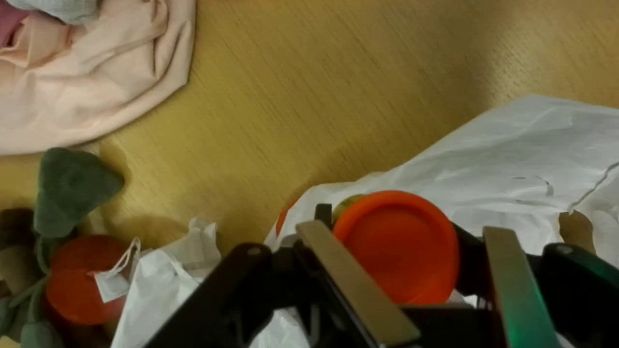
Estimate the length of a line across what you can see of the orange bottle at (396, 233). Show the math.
Physical size ≈ 4.7 cm
Edge pixels: (362, 195), (450, 294)
Size in pixels = √((450 − 362)² + (294 − 195)²) = 132 px
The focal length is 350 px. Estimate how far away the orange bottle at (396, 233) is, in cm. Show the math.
Depth = focal length × physical size ÷ size in pixels = 350 × 4.7 ÷ 132 = 12.5 cm
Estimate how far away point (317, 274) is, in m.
0.101
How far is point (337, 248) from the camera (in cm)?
11.0
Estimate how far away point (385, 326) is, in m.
0.074
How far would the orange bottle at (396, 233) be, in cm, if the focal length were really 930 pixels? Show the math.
Depth = focal length × physical size ÷ size in pixels = 930 × 4.7 ÷ 132 = 33.1 cm
